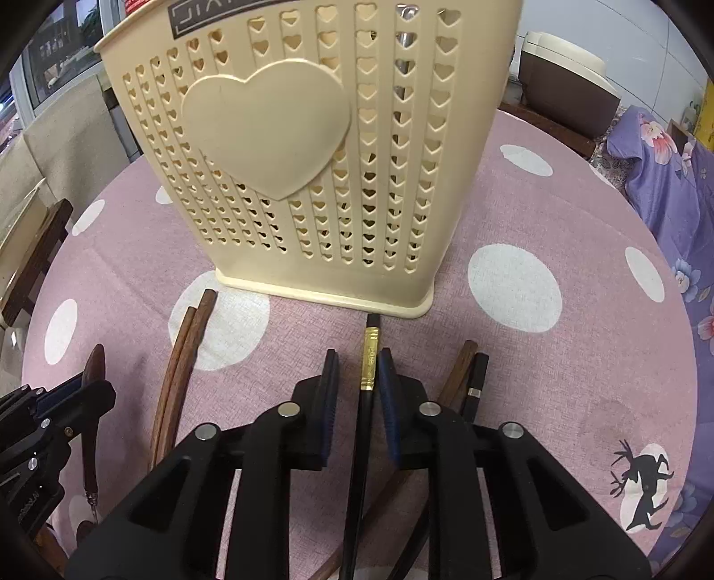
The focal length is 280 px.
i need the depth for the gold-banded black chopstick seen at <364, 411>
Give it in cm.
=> 11.2 centimeters
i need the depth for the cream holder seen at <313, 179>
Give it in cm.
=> 8.3 centimeters
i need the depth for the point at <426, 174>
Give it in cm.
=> 7.3 centimeters
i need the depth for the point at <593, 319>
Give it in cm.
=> 13.6 centimeters
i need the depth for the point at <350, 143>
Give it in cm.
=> 6.9 centimeters
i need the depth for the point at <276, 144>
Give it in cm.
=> 7.2 centimeters
